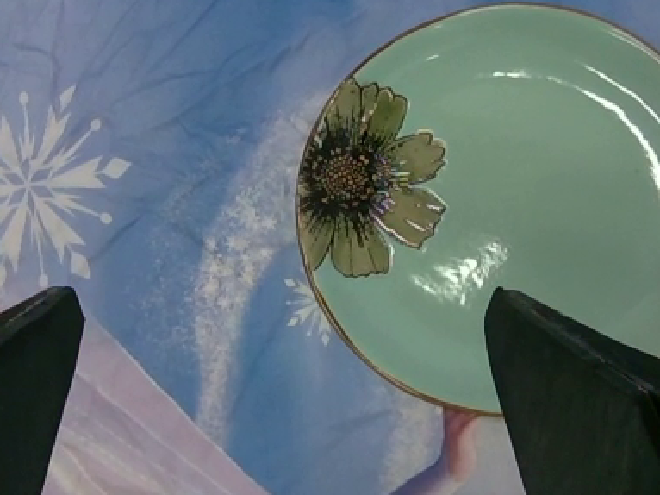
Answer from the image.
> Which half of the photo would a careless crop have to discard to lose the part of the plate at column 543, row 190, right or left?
right
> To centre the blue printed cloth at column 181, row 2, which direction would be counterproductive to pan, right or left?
right
